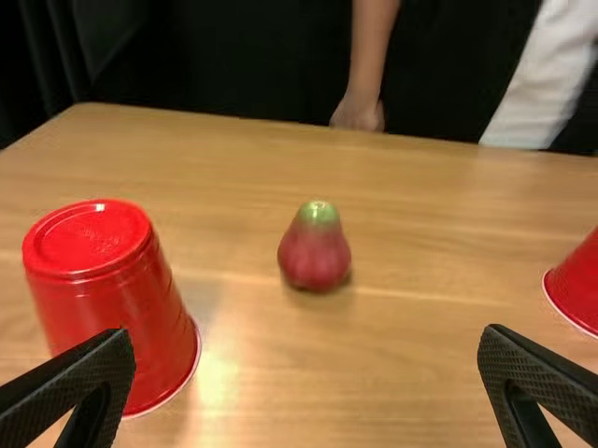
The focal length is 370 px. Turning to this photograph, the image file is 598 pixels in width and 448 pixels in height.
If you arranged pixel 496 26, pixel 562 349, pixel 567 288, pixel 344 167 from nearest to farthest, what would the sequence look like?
pixel 562 349
pixel 567 288
pixel 344 167
pixel 496 26

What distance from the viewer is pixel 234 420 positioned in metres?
0.23

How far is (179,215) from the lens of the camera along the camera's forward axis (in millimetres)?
387

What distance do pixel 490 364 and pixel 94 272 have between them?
0.17 metres

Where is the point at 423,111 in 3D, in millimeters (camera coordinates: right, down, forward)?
(214, -196, 643)

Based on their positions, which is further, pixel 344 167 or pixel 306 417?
pixel 344 167

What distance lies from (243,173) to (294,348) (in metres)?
0.26

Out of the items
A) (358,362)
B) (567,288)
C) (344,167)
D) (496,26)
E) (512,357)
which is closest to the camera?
(512,357)

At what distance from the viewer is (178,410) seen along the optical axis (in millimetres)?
232

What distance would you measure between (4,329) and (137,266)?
161 mm

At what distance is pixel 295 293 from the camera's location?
0.32 m

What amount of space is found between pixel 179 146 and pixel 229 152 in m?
0.07

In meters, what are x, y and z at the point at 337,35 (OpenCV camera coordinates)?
(0.060, -0.315, 0.613)

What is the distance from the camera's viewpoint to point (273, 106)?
2.255ft

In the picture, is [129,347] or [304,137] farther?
[304,137]

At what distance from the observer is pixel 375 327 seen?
0.978 ft

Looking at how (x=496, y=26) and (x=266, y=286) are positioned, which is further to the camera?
(x=496, y=26)

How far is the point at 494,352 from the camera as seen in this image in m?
0.07

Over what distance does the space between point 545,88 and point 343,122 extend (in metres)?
0.34

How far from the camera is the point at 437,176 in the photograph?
0.51 m

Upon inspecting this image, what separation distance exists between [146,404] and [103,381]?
0.627ft

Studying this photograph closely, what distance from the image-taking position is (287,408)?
0.24 m

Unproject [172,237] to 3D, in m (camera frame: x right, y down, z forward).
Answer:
(-0.128, 0.015, 0.360)
